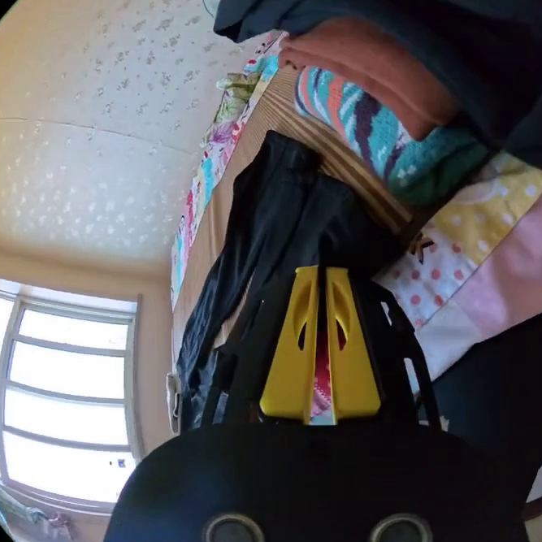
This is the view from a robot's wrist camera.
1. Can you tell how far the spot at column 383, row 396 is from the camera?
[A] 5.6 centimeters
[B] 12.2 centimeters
[A]
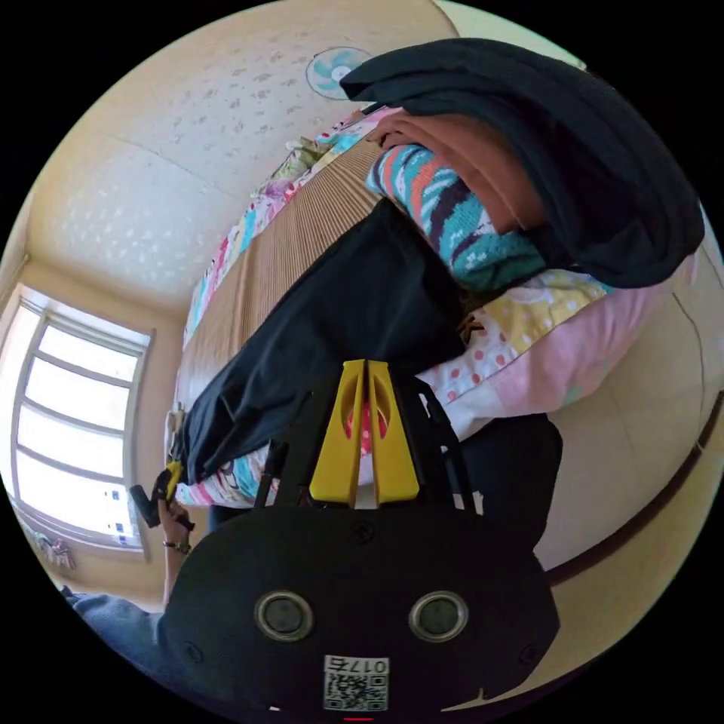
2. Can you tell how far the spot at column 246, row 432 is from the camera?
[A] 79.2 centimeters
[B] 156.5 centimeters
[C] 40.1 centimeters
[C]
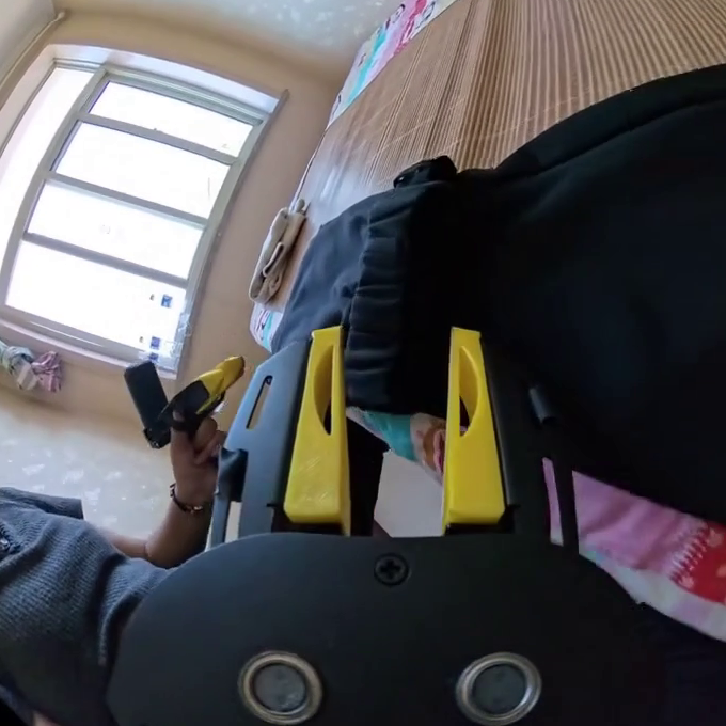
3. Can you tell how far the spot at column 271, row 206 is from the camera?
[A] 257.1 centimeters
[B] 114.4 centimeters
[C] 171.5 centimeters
[C]
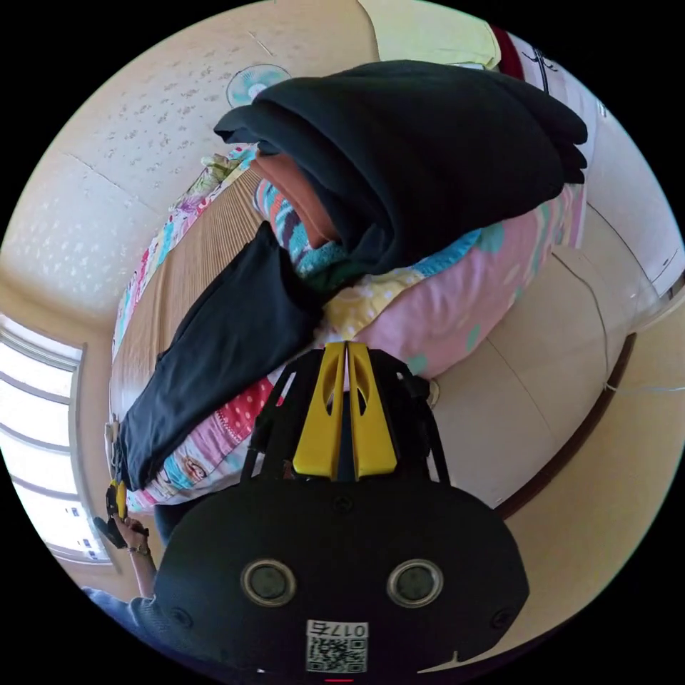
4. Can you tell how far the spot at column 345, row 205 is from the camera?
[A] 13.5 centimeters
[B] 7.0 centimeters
[A]
